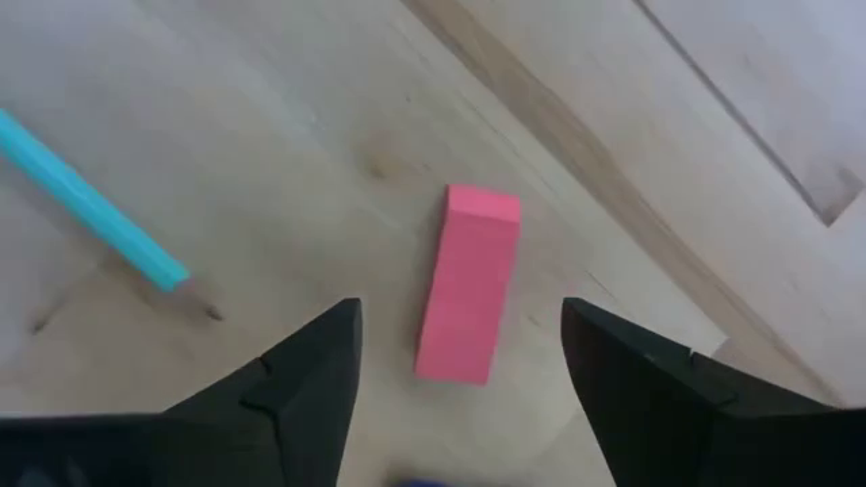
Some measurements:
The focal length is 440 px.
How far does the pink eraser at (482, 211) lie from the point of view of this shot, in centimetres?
about 11.0 centimetres
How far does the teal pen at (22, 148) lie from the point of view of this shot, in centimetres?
about 10.0 centimetres
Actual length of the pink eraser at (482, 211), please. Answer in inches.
about 2.0 inches
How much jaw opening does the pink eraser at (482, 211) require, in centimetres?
about 1.9 centimetres
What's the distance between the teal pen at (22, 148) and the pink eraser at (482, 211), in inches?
about 4.3 inches
